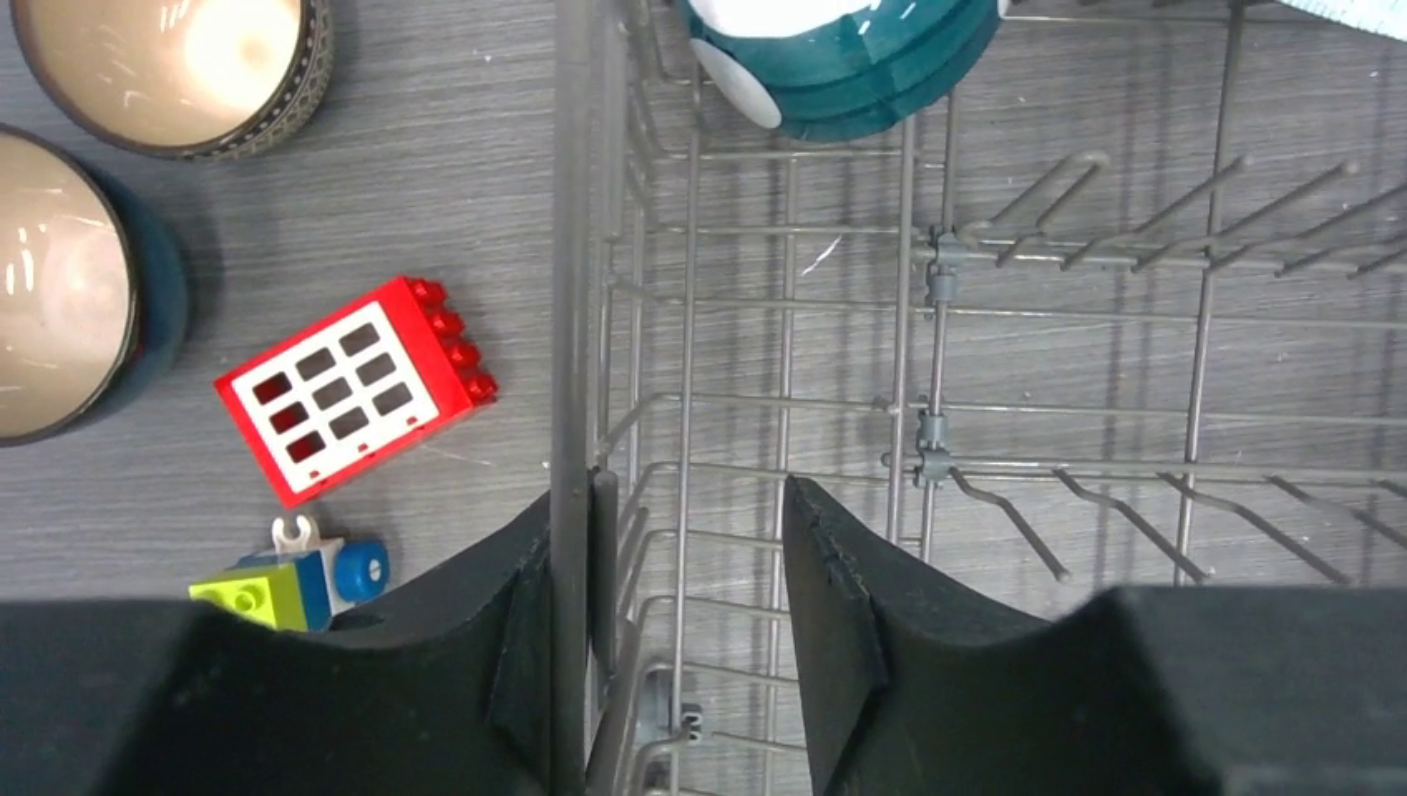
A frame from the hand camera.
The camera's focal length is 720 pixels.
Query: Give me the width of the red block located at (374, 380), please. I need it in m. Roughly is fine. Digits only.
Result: 0.06
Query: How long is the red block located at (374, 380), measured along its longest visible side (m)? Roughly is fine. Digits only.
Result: 0.10
